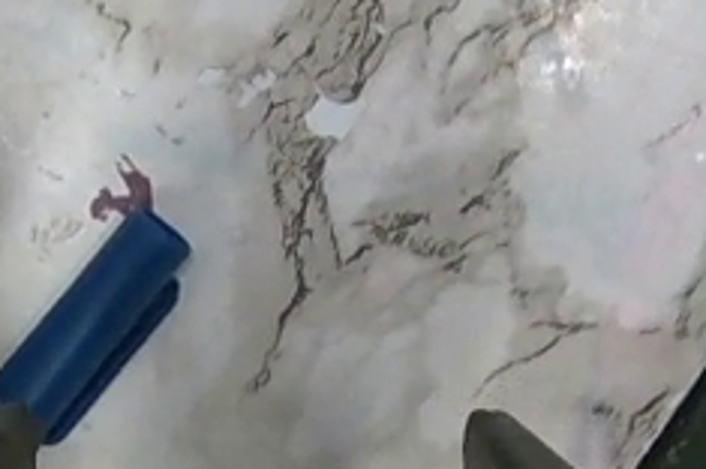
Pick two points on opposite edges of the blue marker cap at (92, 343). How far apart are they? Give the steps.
Real size ≈ 1.4 cm
Opposite edges: (52, 309), (121, 367)
Size in the image = √((121 − 52)² + (367 − 309)²) = 90 px
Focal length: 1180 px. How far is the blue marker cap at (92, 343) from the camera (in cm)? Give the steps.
Depth = focal length × real size ÷ size in the image = 1180 × 1.4 ÷ 90 = 18.4 cm
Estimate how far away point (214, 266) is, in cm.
18.3
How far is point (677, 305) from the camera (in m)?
0.188
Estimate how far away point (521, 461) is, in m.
0.122
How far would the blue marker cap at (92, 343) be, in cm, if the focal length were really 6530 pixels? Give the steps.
Depth = focal length × real size ÷ size in the image = 6530 × 1.4 ÷ 90 = 101.6 cm
